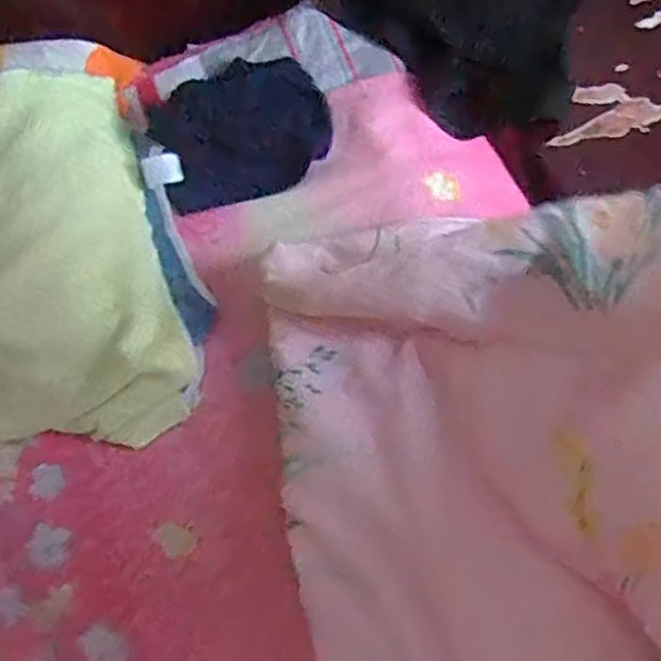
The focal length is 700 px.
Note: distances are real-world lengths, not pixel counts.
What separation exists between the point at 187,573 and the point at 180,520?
41 mm

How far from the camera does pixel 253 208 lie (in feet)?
1.982

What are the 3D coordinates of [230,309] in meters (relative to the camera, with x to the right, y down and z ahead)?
(-0.082, -0.017, 0.583)

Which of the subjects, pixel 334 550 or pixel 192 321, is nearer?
pixel 334 550

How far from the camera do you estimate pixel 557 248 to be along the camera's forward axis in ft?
1.432

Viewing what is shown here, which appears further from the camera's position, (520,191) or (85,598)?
(520,191)

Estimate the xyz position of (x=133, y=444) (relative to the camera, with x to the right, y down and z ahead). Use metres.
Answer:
(-0.160, 0.092, 0.577)

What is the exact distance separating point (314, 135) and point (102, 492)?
1.134 feet

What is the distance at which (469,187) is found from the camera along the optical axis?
0.610 meters

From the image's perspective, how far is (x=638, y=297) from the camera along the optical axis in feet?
1.395

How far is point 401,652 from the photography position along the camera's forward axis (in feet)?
1.519

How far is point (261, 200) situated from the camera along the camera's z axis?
1.983 ft

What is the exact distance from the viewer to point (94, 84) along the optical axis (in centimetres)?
62.8

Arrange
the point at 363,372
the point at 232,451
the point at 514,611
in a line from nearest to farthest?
1. the point at 514,611
2. the point at 363,372
3. the point at 232,451

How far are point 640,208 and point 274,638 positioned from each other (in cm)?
40.8

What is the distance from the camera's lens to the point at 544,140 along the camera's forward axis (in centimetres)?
62.5

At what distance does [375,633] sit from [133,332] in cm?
28.4

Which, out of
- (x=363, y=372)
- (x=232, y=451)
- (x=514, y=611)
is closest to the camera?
(x=514, y=611)

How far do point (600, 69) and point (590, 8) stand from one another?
0.061m

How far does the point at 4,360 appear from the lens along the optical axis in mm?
563

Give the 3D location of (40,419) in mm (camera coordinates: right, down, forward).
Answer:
(-235, 72, 582)

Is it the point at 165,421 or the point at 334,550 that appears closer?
the point at 334,550

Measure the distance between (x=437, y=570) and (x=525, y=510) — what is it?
74mm
